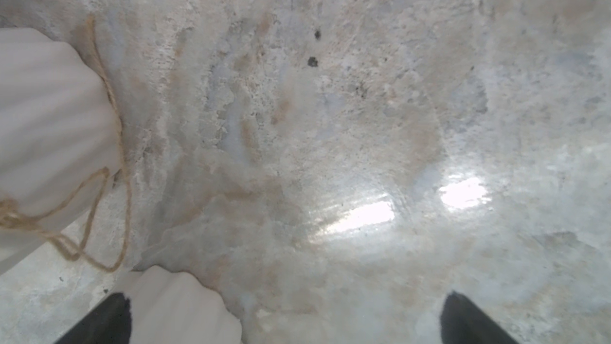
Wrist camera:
To line up with the white ribbed pot located at <4, 93>, the gripper must shift left.
Along the gripper's pointing direction, the white ribbed pot located at <4, 93> lies ahead of the fingertips by 1.7 in.
